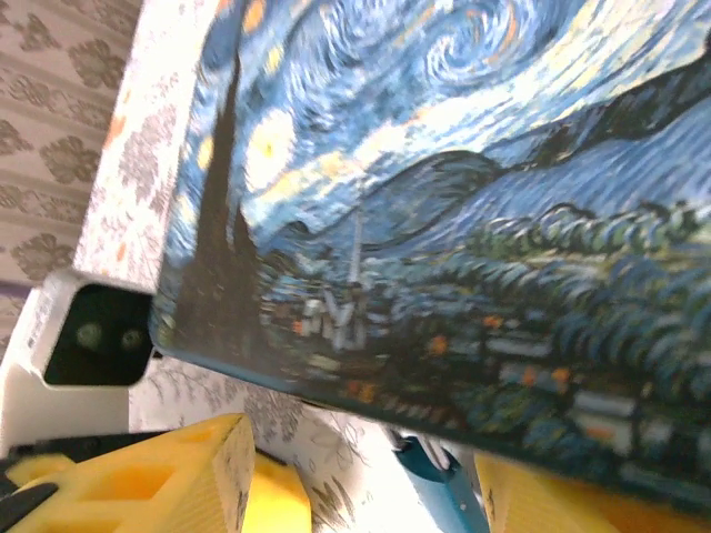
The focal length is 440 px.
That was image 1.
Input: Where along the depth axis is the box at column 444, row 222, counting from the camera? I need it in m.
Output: Maybe 0.074 metres.
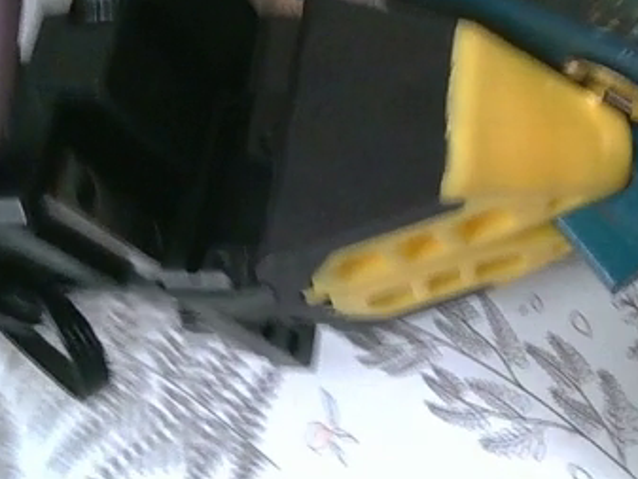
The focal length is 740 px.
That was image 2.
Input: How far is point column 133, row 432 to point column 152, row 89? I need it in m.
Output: That's roughly 0.153 metres.
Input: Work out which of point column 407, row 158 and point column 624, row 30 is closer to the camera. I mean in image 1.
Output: The nearer one is point column 624, row 30.
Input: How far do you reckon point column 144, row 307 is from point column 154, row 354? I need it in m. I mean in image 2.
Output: They're about 0.019 metres apart.
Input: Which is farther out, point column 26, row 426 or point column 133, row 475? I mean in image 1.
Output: Farther: point column 26, row 426
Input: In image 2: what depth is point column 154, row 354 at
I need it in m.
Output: That's 0.260 metres.
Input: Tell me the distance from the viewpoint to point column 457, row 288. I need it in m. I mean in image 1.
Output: The camera is 0.071 metres from point column 457, row 288.
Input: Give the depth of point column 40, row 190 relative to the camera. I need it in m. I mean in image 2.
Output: 0.122 metres or so.
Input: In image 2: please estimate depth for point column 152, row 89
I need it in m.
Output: Approximately 0.135 metres.
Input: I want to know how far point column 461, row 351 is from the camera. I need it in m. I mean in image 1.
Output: It's roughly 0.068 metres from the lens.
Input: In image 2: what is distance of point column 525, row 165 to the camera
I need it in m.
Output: Point column 525, row 165 sits about 0.127 metres away.
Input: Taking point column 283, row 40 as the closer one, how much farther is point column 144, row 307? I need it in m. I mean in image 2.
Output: I'd say 0.117 metres.
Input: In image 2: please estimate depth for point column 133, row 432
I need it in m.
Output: It's 0.254 metres away.
